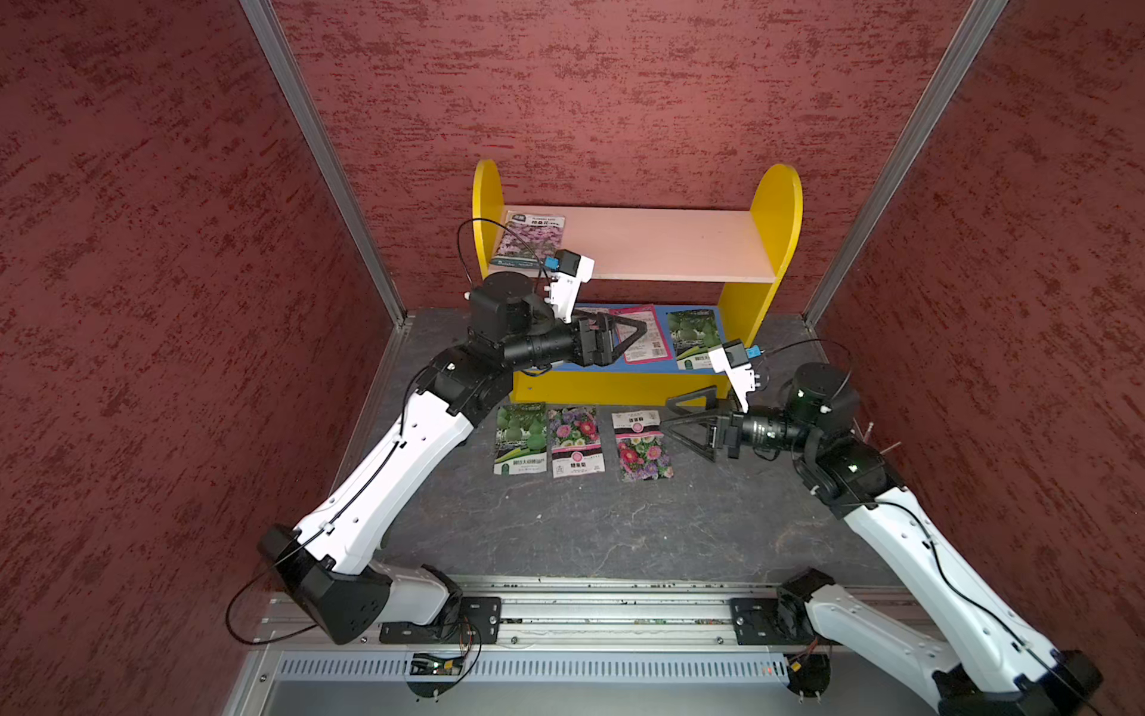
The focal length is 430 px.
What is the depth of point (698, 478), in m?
0.93
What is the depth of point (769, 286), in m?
0.75
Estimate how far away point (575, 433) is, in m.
0.99
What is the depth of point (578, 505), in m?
0.89
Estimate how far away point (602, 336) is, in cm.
53.2
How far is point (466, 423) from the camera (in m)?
0.47
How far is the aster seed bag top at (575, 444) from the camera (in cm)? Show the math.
Edges: (550, 448), (600, 440)
Real size ≈ 11.3 cm
Size in the image = √((600 - 550)² + (448 - 440)²) = 51 px
Distance = focal length × real size / size in the image = 430 × 11.3 / 51 = 95.3 cm
